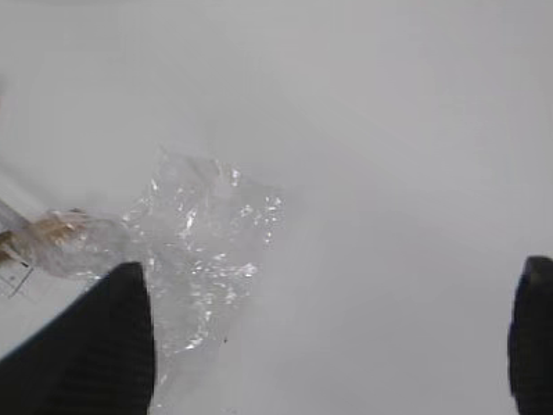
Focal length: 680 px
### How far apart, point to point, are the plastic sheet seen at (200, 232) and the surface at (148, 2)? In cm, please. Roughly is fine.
roughly 13 centimeters

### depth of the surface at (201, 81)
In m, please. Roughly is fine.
roughly 0.37 meters

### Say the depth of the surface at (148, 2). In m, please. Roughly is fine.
roughly 0.38 meters

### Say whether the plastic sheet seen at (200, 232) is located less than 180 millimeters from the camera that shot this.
no

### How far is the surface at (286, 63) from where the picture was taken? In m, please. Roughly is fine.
roughly 0.36 meters

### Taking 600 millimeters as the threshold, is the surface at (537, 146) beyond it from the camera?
no

